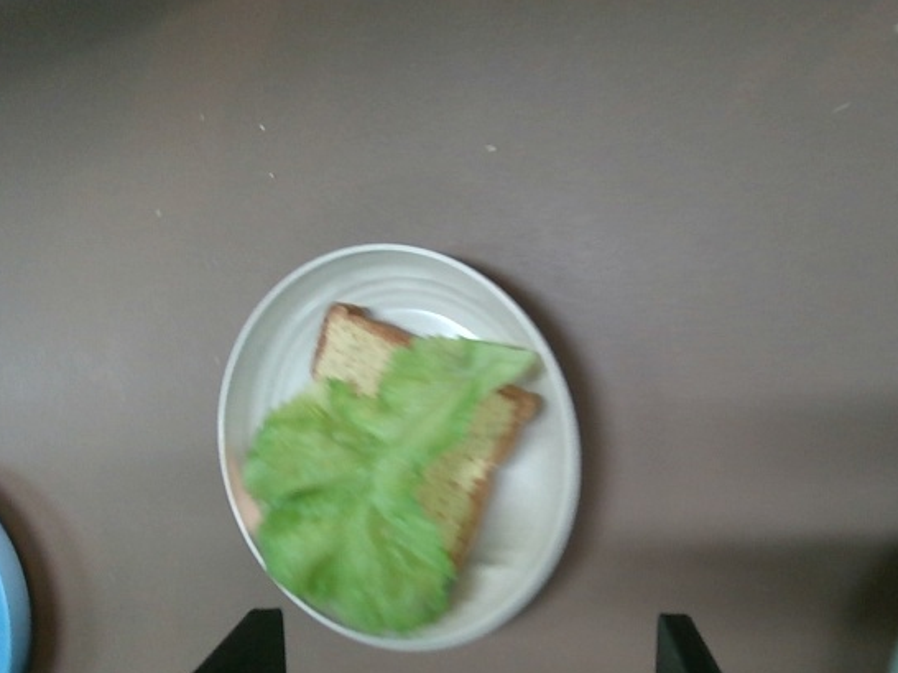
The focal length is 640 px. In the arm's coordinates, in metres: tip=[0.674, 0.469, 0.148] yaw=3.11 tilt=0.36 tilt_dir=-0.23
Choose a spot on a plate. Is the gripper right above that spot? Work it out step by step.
Plate: pixel (543, 514)
Going straight down, the gripper lands at: (602, 504)
Error right in the picture ≈ -0.027 m
Error up in the picture ≈ -0.005 m
Picture right, in the arm's axes = (cos(yaw), sin(yaw)) = (cos(3.11), sin(3.11)) = (-1.000, 0.032)
Picture up, in the arm's axes = (-sin(yaw), cos(yaw)) = (-0.032, -1.000)
Move = error right × picture right + error up × picture up = -0.027 × (-1.000, 0.032) + (-0.005) × (-0.032, -1.000) = (0.027, 0.004) m
Goal = tip + move = (0.674, 0.469) + (0.027, 0.004) = (0.701, 0.473) m
Length of the move = √(0.027² + 0.004²) = 0.027 m
Lined up (within 0.02 m)? 0.027 ≥ 0.02, so no
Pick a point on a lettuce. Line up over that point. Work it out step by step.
Lettuce: pixel (364, 501)
Going straight down, the gripper lands at: (602, 504)
Error right in the picture ≈ -0.109 m
Error up in the picture ≈ 0.003 m
Picture right, in the arm's axes = (cos(yaw), sin(yaw)) = (cos(3.11), sin(3.11)) = (-1.000, 0.032)
Picture up, in the arm's axes = (-sin(yaw), cos(yaw)) = (-0.032, -1.000)
Move = error right × picture right + error up × picture up = -0.109 × (-1.000, 0.032) + 0.003 × (-0.032, -1.000) = (0.109, -0.006) m
Goal = tip + move = (0.674, 0.469) + (0.109, -0.006) = (0.783, 0.463) m
Length of the move = √(0.109² + (-0.006)²) = 0.109 m
Already lined up (within 0.02 m)? 0.109 ≥ 0.02, so no
